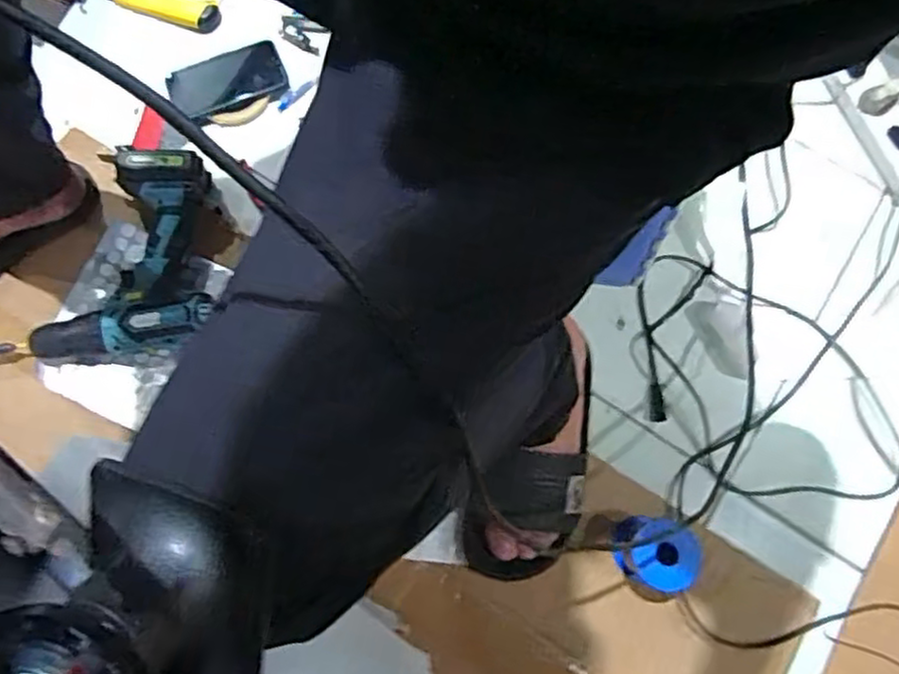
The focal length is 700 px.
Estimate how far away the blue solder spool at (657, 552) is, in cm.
69.9
